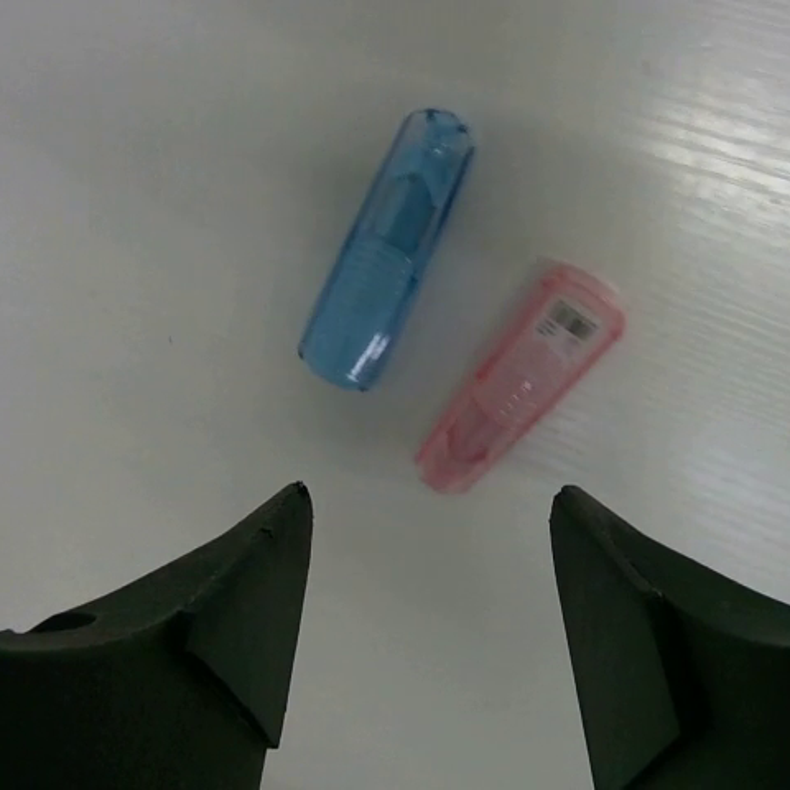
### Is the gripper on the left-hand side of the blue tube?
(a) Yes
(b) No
(b) No

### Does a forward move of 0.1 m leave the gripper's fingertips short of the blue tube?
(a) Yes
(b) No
(b) No

